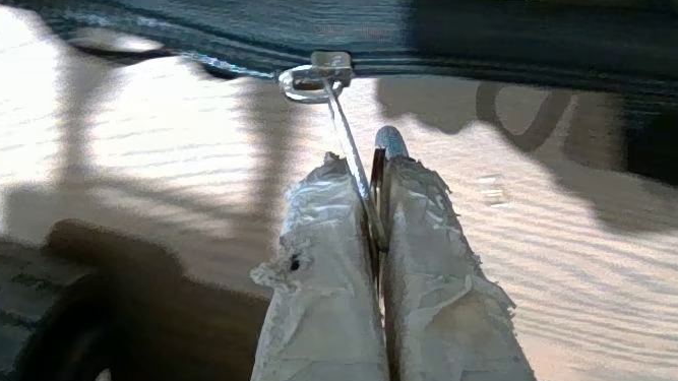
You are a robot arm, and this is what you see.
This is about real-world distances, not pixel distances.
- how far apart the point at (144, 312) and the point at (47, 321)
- About 85 millimetres apart.
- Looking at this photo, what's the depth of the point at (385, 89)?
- The depth is 300 millimetres.
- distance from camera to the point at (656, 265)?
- It's 325 millimetres away.
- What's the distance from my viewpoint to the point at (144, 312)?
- The point at (144, 312) sits about 394 millimetres away.
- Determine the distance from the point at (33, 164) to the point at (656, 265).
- My estimate is 333 millimetres.
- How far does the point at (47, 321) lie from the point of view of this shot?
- I'd estimate 314 millimetres.
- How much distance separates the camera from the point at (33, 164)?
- Around 357 millimetres.
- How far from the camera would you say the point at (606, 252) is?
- Maybe 325 millimetres.
